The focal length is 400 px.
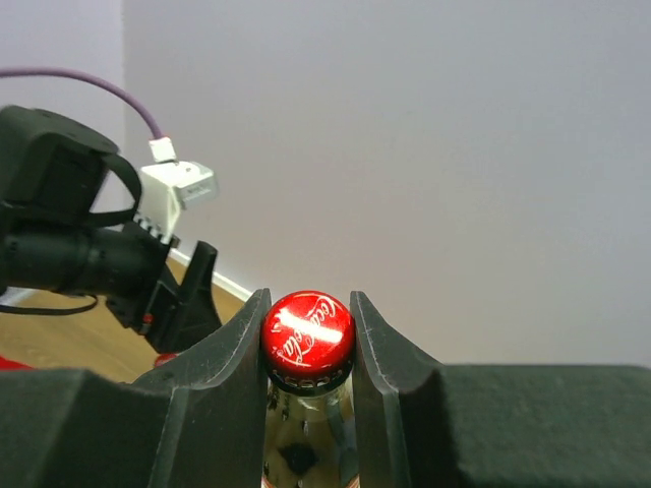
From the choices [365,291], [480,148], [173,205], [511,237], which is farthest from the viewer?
[365,291]

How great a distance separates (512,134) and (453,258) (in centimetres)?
21.7

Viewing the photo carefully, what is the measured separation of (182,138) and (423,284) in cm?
52.6

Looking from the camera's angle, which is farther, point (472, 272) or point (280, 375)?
point (472, 272)

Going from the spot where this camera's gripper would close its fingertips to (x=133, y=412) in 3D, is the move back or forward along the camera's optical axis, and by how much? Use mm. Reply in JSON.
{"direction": "back", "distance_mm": 117}

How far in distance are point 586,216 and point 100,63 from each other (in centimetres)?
79.2

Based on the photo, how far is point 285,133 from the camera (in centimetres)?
67.0

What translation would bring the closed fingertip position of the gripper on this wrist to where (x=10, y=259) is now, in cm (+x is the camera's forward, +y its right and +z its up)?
(10.6, -19.9, 1.1)

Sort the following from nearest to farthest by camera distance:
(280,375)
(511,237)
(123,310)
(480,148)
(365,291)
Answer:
(280,375), (123,310), (480,148), (511,237), (365,291)

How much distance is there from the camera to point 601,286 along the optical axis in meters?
0.59

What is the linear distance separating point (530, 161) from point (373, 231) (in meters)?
0.27

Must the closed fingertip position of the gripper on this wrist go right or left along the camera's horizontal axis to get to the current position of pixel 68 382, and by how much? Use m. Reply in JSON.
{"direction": "left", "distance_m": 0.016}

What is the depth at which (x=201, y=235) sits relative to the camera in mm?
866

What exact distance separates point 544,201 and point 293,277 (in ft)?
1.56

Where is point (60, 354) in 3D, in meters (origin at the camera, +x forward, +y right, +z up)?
(0.655, -0.444, -0.179)

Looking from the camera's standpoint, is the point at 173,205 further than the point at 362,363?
Yes

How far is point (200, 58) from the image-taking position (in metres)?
0.66

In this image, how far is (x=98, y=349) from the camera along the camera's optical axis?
0.68m

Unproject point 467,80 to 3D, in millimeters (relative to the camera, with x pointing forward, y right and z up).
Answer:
(530, 186, 221)

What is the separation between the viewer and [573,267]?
596 mm

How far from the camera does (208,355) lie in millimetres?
85

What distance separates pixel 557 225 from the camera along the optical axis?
57.5 centimetres

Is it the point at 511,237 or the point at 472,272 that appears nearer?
the point at 511,237

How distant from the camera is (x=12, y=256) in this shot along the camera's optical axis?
0.26 meters

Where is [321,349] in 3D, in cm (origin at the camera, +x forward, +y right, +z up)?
(9.0, -0.1, -2.3)

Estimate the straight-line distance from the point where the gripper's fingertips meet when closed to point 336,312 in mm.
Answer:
35

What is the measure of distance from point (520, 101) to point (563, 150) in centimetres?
8.9
